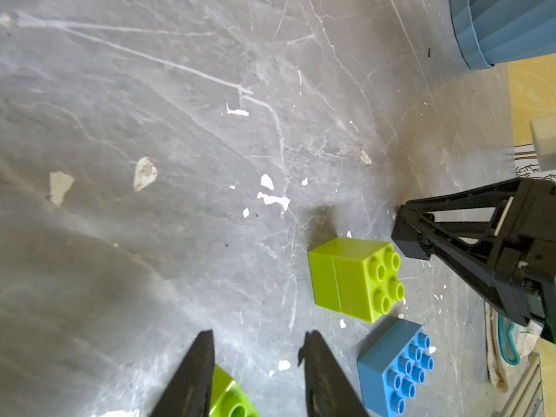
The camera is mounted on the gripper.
To line the gripper up with the blue brick at [393, 373], it should move 0.09 meters to the right and 0.10 meters down.
The camera sees the lime green brick at [236, 414] at a depth of 0.12 meters.
Lining the jaws up with the lime green brick at [236, 414] requires a translation of 0.01 meters to the left and 0.04 meters down.
The side offset from the fingertips to the taller lime green block at [355, 278] works out to 0.05 meters to the right.
